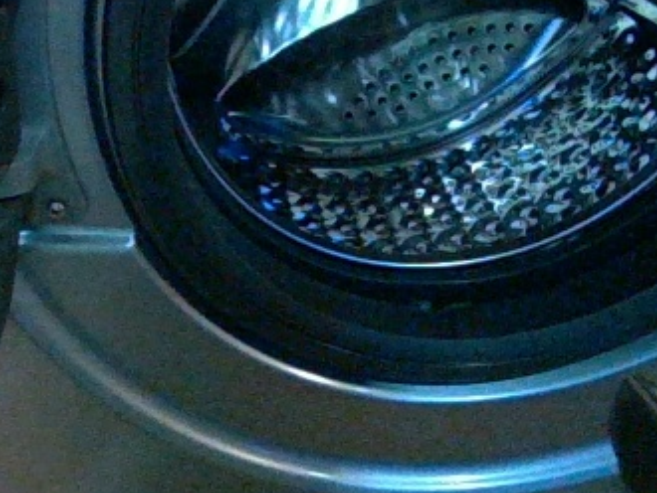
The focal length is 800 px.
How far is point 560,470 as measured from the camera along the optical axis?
0.501 meters

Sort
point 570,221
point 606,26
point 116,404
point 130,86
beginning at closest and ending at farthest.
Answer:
1. point 130,86
2. point 116,404
3. point 570,221
4. point 606,26

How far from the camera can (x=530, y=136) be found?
738 millimetres

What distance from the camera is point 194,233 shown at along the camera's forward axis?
15.28 inches

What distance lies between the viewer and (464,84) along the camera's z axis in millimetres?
795

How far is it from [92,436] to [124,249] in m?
0.126

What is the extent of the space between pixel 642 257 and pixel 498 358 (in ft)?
0.335

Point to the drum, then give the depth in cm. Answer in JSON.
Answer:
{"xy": [450, 138], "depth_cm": 75.0}

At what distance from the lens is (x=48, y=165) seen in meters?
0.348

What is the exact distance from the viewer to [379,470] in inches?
19.31

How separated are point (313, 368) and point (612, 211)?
21.0 centimetres

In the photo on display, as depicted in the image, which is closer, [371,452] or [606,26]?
[371,452]

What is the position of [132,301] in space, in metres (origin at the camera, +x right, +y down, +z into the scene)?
(-0.100, 0.028, 0.397)

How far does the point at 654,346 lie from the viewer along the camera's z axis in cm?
46.7

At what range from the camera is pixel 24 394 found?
16.25 inches

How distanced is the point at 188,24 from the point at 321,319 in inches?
16.77

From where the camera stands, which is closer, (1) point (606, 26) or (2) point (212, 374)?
(2) point (212, 374)

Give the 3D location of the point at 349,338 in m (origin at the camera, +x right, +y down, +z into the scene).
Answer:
(0.010, 0.052, 0.453)
